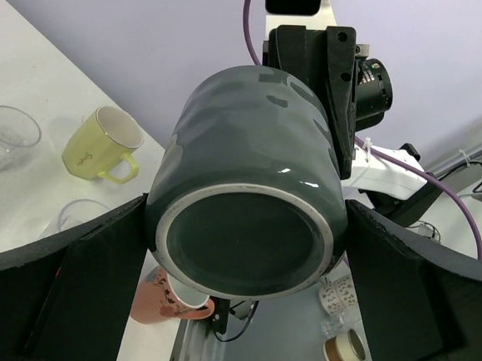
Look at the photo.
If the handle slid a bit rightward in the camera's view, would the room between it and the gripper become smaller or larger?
smaller

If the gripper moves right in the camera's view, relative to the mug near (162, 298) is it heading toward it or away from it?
away from it

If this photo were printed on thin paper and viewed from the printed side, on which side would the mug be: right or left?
left

